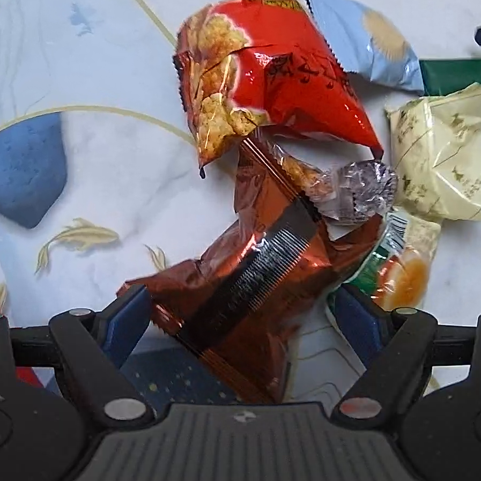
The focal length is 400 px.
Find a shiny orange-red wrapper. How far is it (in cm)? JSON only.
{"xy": [234, 305], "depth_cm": 14.6}
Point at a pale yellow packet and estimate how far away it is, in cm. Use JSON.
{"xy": [442, 155], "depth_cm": 17.3}
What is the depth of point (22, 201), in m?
0.203
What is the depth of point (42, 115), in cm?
21.9
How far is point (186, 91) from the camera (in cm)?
18.8
